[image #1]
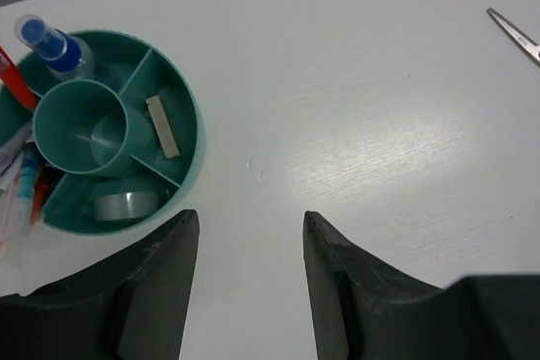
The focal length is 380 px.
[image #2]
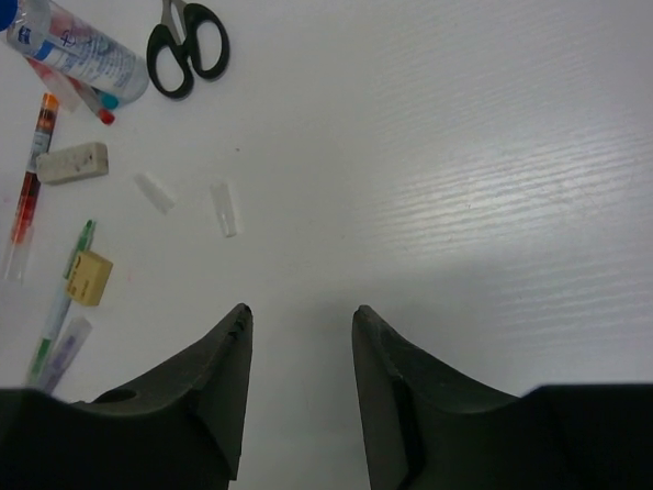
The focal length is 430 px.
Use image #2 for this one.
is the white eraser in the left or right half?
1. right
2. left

2. left

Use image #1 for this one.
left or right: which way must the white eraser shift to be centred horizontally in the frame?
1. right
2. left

1. right

